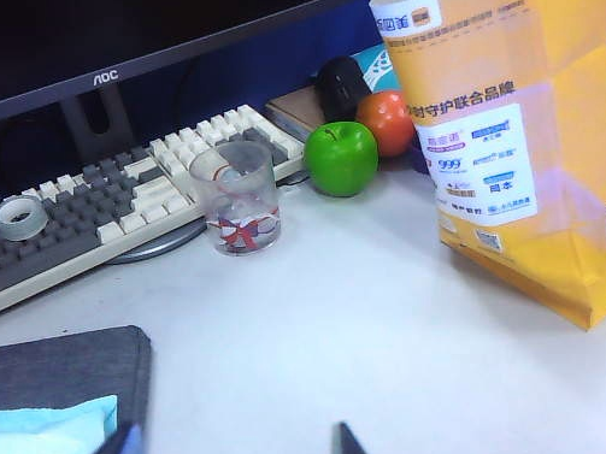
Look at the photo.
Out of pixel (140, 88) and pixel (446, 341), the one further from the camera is pixel (140, 88).
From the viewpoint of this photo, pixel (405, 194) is 23.2 inches away.
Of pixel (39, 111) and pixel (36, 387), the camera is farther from pixel (39, 111).
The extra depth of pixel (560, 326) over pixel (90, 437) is 3.9 inches.
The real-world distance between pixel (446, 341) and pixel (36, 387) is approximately 12.1 inches.
